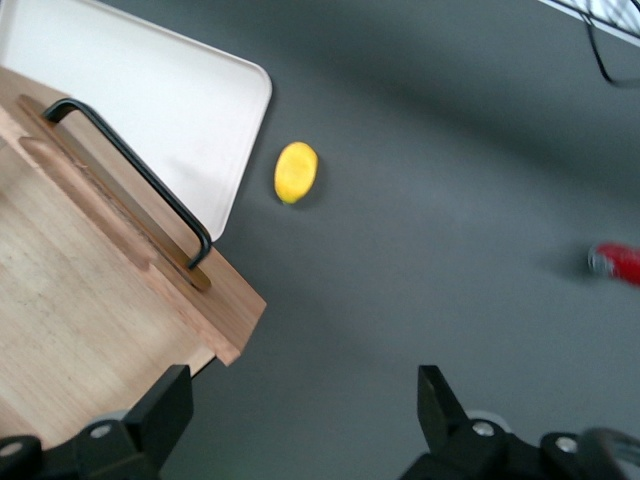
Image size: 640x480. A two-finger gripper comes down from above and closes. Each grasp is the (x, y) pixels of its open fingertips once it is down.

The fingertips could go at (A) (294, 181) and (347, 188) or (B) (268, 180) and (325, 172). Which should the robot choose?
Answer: B

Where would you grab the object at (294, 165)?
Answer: [[270, 173], [322, 174]]

